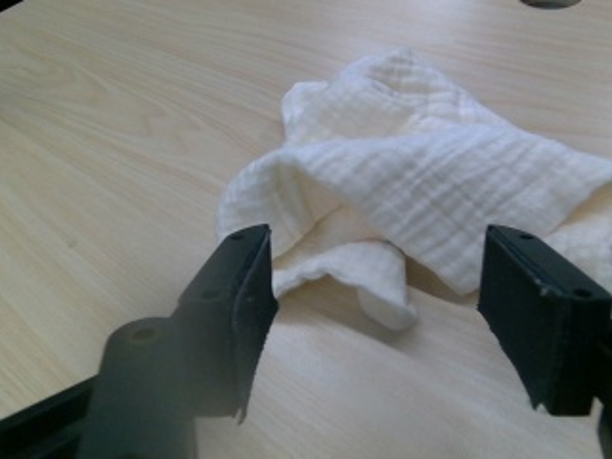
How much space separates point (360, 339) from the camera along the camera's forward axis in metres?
0.178

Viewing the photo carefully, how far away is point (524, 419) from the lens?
14.5cm

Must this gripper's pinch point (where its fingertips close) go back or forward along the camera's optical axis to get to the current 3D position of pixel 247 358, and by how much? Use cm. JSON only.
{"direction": "back", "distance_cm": 3.1}

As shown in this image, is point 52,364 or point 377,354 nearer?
point 377,354

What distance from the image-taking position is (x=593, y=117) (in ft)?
0.745

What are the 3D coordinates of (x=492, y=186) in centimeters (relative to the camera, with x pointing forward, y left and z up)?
(16.5, -7.7, 1.8)

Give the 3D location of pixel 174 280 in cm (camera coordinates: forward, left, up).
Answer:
(21.9, 6.6, -2.6)

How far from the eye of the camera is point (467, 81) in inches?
10.61

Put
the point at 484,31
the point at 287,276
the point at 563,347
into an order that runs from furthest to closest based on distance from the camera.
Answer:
the point at 484,31, the point at 287,276, the point at 563,347

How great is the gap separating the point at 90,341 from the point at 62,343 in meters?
0.015

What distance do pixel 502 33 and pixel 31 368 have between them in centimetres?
35.7

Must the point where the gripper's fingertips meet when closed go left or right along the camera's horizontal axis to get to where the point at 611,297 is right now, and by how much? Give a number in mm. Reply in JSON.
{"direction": "right", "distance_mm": 32}

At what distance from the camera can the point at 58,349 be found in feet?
0.685

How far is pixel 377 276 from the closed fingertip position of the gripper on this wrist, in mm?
61

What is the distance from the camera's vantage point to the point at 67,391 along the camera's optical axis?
6.6 centimetres

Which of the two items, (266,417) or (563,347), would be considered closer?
(563,347)

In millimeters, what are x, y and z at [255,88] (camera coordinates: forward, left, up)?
(313, 37, 105)

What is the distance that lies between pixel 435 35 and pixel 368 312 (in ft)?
0.784

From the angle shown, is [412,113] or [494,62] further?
[494,62]

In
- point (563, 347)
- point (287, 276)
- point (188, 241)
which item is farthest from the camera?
point (188, 241)

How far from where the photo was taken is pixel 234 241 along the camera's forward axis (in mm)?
96

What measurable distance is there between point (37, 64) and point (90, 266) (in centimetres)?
28.2

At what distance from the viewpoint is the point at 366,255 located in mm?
177

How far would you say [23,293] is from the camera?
0.236m

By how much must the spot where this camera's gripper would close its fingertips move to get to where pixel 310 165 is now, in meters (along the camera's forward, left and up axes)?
(0.063, 0.016, 0.033)

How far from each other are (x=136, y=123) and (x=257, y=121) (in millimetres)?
95
